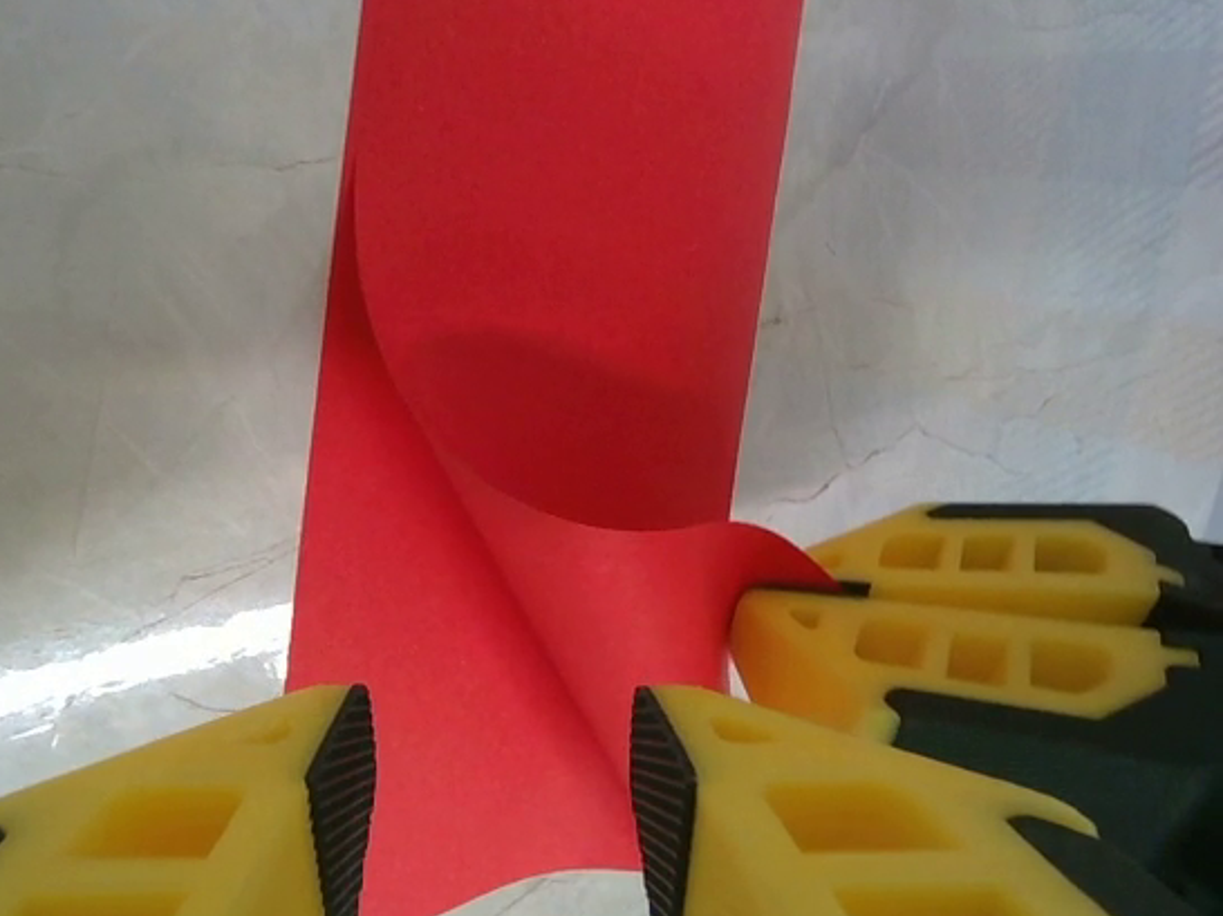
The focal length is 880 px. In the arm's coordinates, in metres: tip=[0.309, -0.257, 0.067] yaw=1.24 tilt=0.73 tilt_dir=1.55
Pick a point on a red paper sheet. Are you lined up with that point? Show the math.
Red paper sheet: pixel (523, 556)
Where the gripper would land if lowered vertically: (283, 574)
Error right in the image ≈ 0.036 m
Error up in the image ≈ -0.004 m
Image right, in the arm's axes = (cos(yaw), sin(yaw)) = (cos(1.24), sin(1.24)) = (0.325, 0.946)
Image up, in the arm's axes = (-sin(yaw), cos(yaw)) = (-0.946, 0.325)
Move = error right × image right + error up × image up = 0.036 × (0.325, 0.946) + (-0.004) × (-0.946, 0.325) = (0.015, 0.033) m
Goal = tip + move = (0.309, -0.257) + (0.015, 0.033) = (0.324, -0.224) m
Distance to move = √(0.015² + 0.033²) = 0.036 m
Lined up (within 0.02 m)? 0.036 ≥ 0.02, so no
